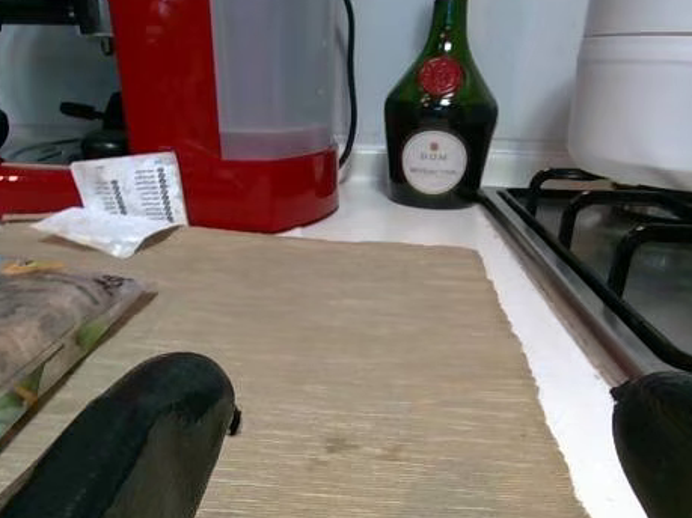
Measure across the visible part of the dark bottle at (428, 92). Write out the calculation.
Real size ≈ 8.1 cm
Opposite edges: (391, 92), (489, 92)
Size in the image = 489 − 391 = 98 px
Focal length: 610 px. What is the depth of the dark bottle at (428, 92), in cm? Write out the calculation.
Depth = focal length × real size / size in the image = 610 × 8.1 / 98 = 50.4 cm
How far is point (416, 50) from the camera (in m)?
0.565
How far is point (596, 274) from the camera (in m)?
0.325
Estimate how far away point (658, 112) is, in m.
0.390
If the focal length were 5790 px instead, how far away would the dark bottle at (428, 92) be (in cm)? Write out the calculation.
Depth = focal length × real size / size in the image = 5790 × 8.1 / 98 = 478.6 cm
